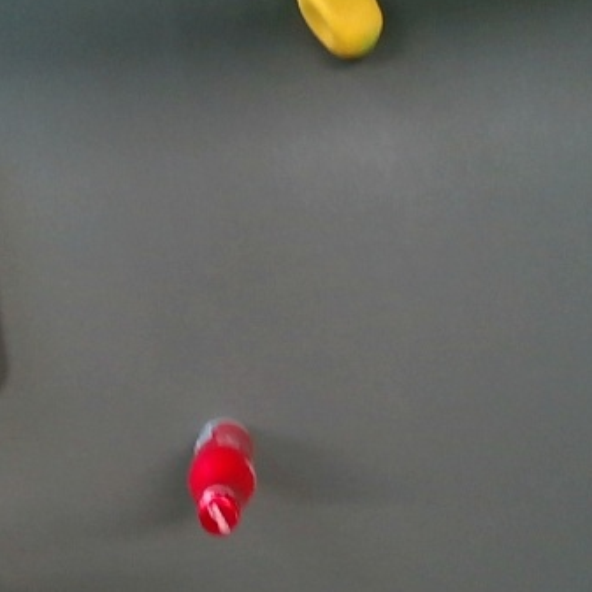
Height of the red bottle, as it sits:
0.148 metres
